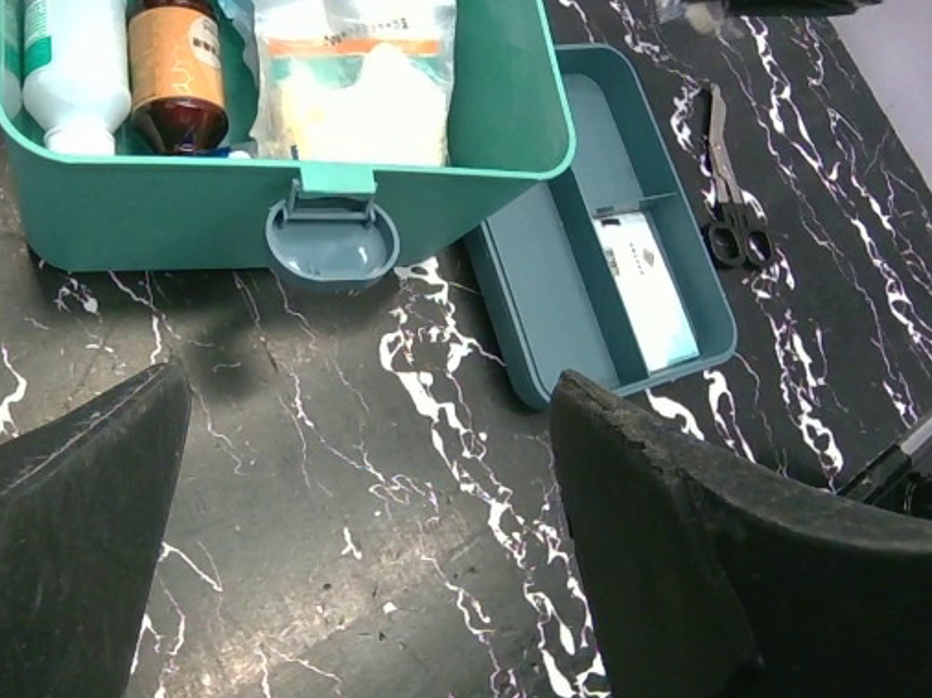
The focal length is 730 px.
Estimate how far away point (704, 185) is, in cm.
50.3
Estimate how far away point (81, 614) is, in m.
0.097
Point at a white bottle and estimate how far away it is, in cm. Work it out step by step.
Pixel: (74, 2)
Endpoints: (23, 57), (126, 57)
Size in the image = 126 - 23 = 103 px
Actual size: about 4.3 cm
Distance from the camera = focal length * actual size / size in the image = 730 * 4.3 / 103 = 30.5 cm
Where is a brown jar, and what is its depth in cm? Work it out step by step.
Pixel: (179, 113)
Endpoints: (132, 74), (220, 69)
Size in the image = sqrt((220 - 132)^2 + (74 - 69)^2) = 88 px
Actual size: about 4.0 cm
Distance from the camera = focal length * actual size / size in the image = 730 * 4.0 / 88 = 33.2 cm
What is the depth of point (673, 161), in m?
0.499
